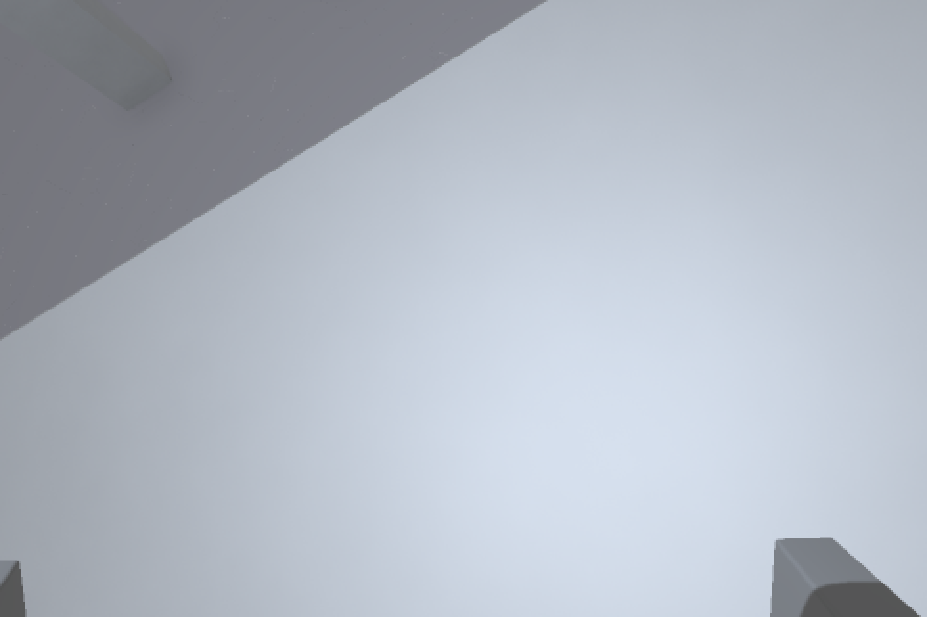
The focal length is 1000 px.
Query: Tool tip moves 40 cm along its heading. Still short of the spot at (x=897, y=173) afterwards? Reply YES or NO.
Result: NO
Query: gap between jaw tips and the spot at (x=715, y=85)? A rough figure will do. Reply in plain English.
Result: About 30 cm from the spot at (x=715, y=85).
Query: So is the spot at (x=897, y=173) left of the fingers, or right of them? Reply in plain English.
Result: Right, I think.
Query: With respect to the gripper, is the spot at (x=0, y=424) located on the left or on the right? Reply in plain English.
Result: left
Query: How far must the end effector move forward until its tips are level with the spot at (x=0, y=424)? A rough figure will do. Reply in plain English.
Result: Around 31 cm to go.
